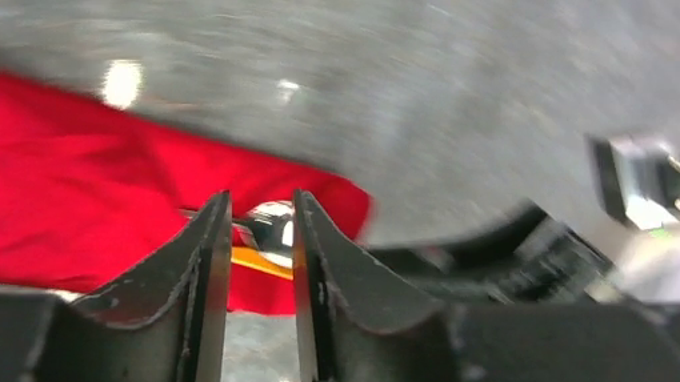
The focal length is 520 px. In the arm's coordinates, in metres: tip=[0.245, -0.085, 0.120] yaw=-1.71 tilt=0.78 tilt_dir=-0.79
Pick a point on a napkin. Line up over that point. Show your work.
Napkin: at (34, 177)
Going straight down, the gripper lands at: (147, 127)
Gap right in the image ≈ -0.049 m
Gap up in the image ≈ -0.011 m
Image right, in the arm's axes = (cos(yaw), sin(yaw)) = (cos(-1.71), sin(-1.71)) = (-0.139, -0.990)
Image up, in the arm's axes = (-sin(yaw), cos(yaw)) = (0.990, -0.139)
Move = gap right · image right + gap up · image up = -0.049 · (-0.139, -0.990) + (-0.011) · (0.990, -0.139) = (-0.004, 0.050) m
New position = tip + move = (0.245, -0.085) + (-0.004, 0.050) = (0.241, -0.035) m
Length of the move = √((-0.004)² + 0.050²) = 0.050 m
Already lined up (within 0.02 m)? 0.050 ≥ 0.02, so no
